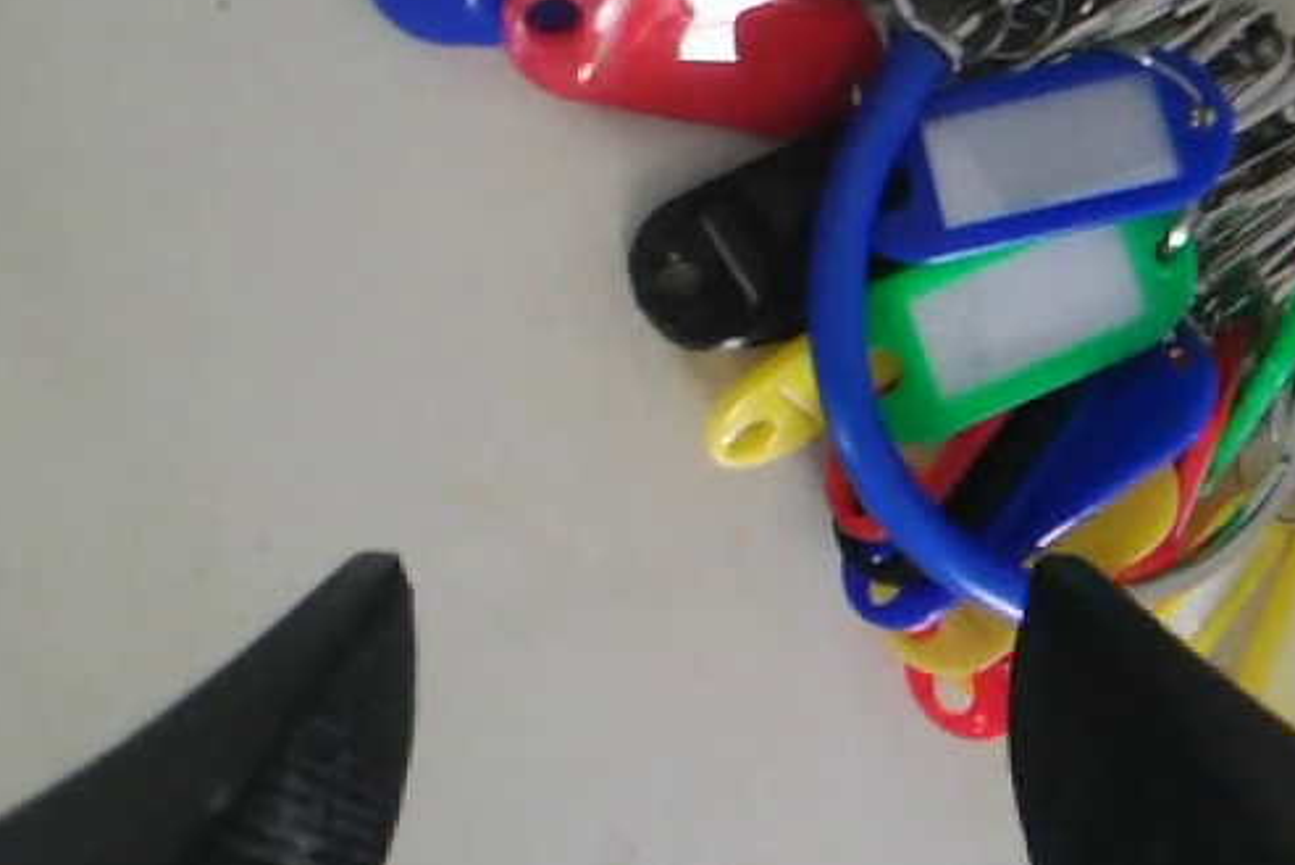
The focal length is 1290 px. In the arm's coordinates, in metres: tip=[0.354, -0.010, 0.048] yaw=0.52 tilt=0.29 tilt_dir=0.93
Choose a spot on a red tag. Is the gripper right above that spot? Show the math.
Red tag: pixel (621, 27)
Where the gripper would land: (607, 436)
Gap right in the image ≈ 0.000 m
Gap up in the image ≈ 0.054 m
Image right, in the arm's axes = (cos(yaw), sin(yaw)) = (cos(0.52), sin(0.52)) = (0.868, 0.497)
Image up, in the arm's axes = (-sin(yaw), cos(yaw)) = (-0.497, 0.868)
Move = gap right × image right + gap up × image up = 0.000 × (0.868, 0.497) + 0.054 × (-0.497, 0.868) = (-0.027, 0.047) m
New position = tip + move = (0.354, -0.010) + (-0.027, 0.047) = (0.327, 0.037) m
Length of the move = √((-0.027)² + 0.047²) = 0.054 m
Lined up (within 0.02 m)? 0.054 ≥ 0.02, so no
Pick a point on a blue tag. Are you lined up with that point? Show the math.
Blue tag: pixel (1107, 135)
Where the gripper would land: (607, 436)
Gap right in the image ≈ 0.058 m
Gap up in the image ≈ 0.043 m
Image right, in the arm's axes = (cos(yaw), sin(yaw)) = (cos(0.52), sin(0.52)) = (0.868, 0.497)
Image up, in the arm's axes = (-sin(yaw), cos(yaw)) = (-0.497, 0.868)
Move = gap right × image right + gap up × image up = 0.058 × (0.868, 0.497) + 0.043 × (-0.497, 0.868) = (0.029, 0.066) m
New position = tip + move = (0.354, -0.010) + (0.029, 0.066) = (0.383, 0.056) m
Length of the move = √(0.029² + 0.066²) = 0.072 m
Lined up (within 0.02 m)? 0.072 ≥ 0.02, so no
